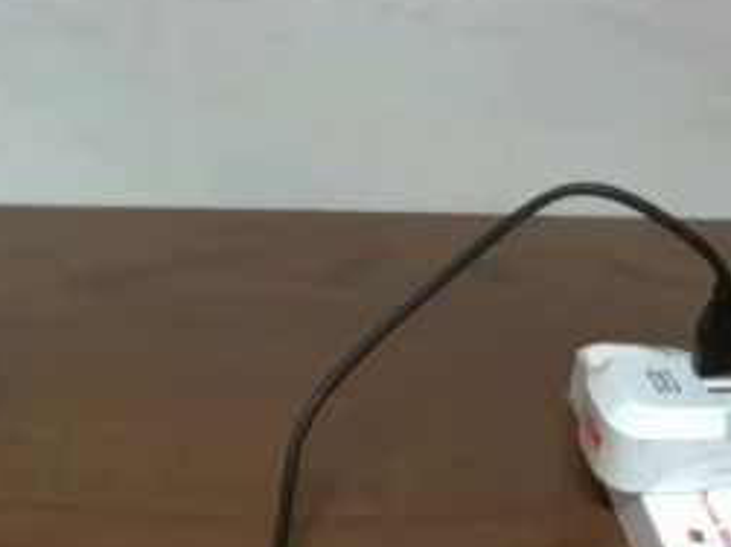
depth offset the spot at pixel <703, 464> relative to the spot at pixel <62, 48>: -23.5 cm
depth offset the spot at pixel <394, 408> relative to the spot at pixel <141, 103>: -15.9 cm
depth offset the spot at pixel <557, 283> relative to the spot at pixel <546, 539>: 19.2 cm
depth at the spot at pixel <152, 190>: 61.3 cm
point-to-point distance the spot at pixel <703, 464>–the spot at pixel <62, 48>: 43.1 cm
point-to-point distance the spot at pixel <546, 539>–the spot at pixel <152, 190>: 36.5 cm
